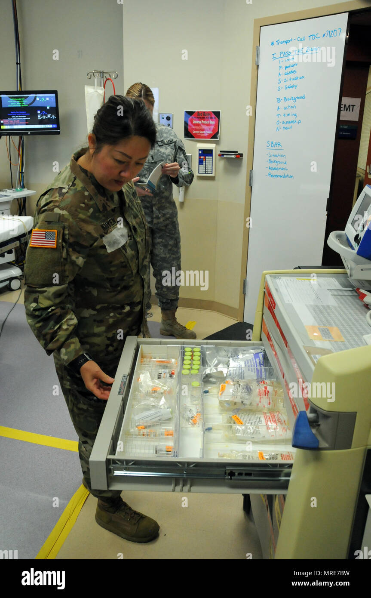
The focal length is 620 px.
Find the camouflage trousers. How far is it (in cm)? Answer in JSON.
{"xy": [84, 417], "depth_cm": 230.7}
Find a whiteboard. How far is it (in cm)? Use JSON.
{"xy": [294, 146], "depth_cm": 390.2}
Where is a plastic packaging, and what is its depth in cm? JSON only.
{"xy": [258, 455], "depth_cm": 180.9}
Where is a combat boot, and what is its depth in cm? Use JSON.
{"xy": [125, 521], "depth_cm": 251.9}
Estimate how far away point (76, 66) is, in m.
5.030
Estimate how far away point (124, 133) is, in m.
1.930
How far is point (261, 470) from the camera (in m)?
1.713
